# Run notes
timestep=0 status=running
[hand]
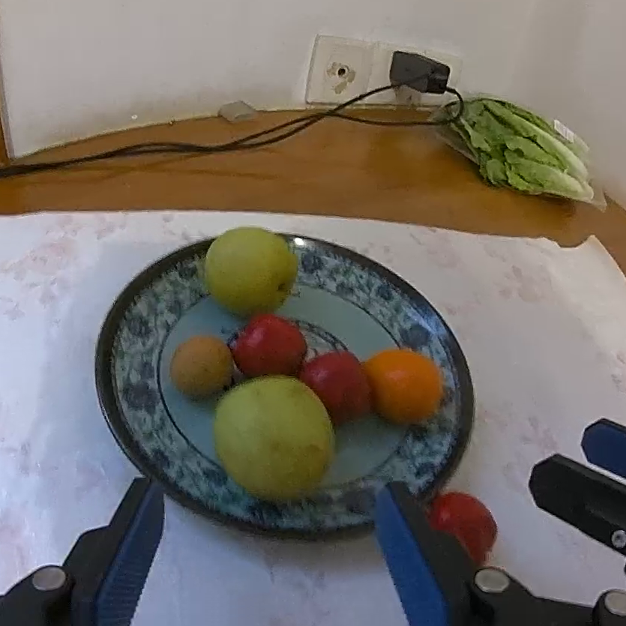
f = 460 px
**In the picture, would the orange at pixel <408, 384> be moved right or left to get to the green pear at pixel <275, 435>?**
left

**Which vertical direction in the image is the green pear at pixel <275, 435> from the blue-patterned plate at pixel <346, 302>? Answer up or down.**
down

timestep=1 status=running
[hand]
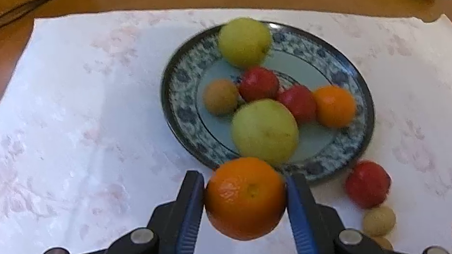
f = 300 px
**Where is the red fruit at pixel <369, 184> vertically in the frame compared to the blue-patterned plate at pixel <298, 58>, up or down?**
down

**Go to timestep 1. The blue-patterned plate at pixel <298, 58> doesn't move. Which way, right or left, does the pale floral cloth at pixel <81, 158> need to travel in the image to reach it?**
right

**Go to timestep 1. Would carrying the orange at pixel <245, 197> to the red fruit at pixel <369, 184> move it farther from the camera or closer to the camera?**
farther

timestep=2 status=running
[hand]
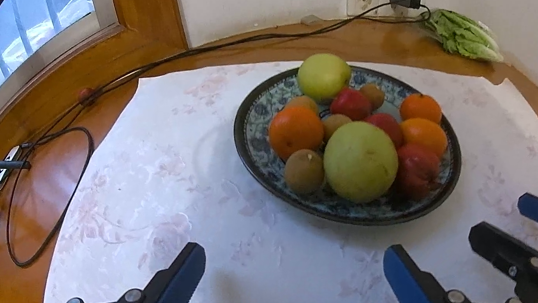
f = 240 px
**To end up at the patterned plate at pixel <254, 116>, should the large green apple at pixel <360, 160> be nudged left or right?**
left

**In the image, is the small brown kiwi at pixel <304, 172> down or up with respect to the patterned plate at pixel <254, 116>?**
down

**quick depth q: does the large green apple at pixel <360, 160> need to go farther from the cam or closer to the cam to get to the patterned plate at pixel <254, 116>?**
farther

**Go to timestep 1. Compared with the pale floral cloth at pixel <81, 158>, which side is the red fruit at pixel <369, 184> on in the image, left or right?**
right

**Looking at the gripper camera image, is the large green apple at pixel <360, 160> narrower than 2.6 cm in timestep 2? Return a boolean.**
false

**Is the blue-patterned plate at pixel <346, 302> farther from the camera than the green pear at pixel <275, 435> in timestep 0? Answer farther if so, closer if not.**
farther

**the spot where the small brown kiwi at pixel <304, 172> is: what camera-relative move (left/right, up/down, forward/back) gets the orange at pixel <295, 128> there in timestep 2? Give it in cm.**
right by 0.5 cm, down by 2.6 cm, back by 0.9 cm

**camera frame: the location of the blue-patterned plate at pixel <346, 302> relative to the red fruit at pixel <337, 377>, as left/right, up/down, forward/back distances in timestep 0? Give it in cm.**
right by 1.5 cm, up by 4.0 cm, forward by 6.6 cm

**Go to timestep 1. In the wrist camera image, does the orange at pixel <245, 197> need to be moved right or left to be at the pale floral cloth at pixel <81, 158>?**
left

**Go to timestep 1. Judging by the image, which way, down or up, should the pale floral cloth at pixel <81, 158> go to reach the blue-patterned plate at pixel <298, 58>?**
up

